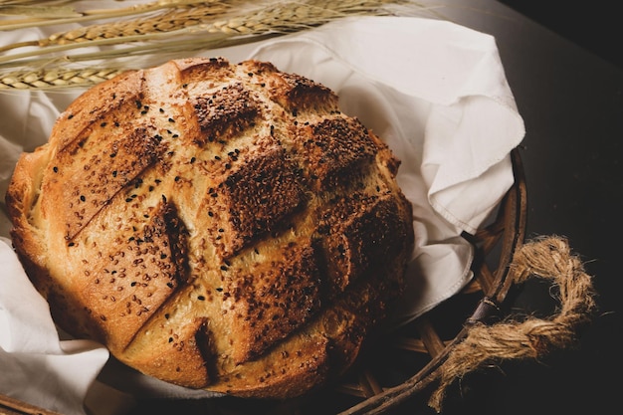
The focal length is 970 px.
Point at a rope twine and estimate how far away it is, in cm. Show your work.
Position in the image: (529, 328)
Endpoints: (430, 406), (581, 263)
Size in the image = sqrt((581 - 430)^2 + (406 - 263)^2) = 208 px
Real size ≈ 11.0 cm
Depth = focal length * real size / size in the image = 970 * 11.0 / 208 = 51.3 cm
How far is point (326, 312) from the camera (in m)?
0.557
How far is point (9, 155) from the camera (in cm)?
62.8
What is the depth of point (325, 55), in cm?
68.8
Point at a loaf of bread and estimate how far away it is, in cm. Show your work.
Position in the image: (215, 225)
Endpoints: (12, 180), (403, 270)
Size in the image = sqrt((403 - 12)^2 + (270 - 180)^2) = 401 px
Real size ≈ 22.5 cm
Depth = focal length * real size / size in the image = 970 * 22.5 / 401 = 54.4 cm
